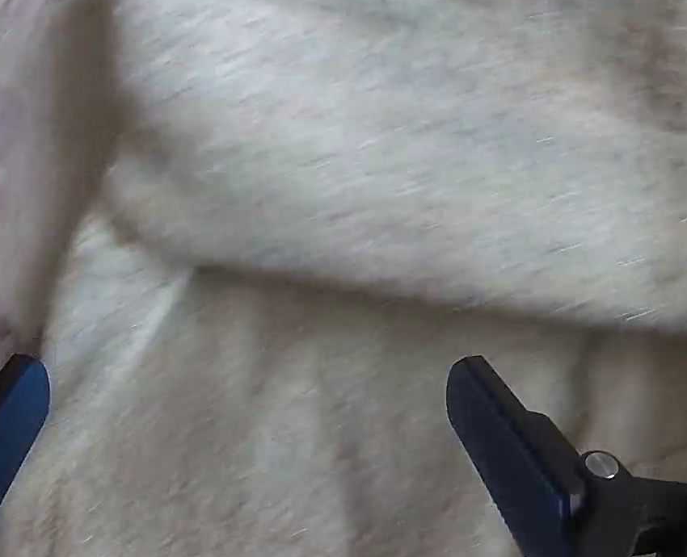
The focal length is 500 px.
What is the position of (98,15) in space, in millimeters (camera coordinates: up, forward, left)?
(148, 223, 134)

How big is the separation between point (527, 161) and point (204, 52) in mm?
103

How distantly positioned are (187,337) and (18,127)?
0.172 meters

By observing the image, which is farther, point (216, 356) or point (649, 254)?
point (216, 356)

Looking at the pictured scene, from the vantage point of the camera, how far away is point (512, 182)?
5.24 inches

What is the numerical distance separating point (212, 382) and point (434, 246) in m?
0.098

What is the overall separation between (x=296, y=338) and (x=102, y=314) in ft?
0.259

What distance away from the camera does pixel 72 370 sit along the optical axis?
0.181 metres

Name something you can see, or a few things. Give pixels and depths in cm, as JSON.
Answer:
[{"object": "fluffy cream-white sweater", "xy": [401, 119], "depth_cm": 13.6}]

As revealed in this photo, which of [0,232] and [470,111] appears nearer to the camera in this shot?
[470,111]

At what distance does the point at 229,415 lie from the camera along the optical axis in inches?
6.98

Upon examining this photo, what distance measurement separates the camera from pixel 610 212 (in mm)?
128

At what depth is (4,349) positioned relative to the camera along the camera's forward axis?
0.691ft

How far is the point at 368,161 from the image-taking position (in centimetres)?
13.6

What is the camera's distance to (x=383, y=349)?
16.8 cm

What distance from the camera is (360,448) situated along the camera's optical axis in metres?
0.166

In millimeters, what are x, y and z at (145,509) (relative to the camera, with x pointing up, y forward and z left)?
(-98, 175, 75)
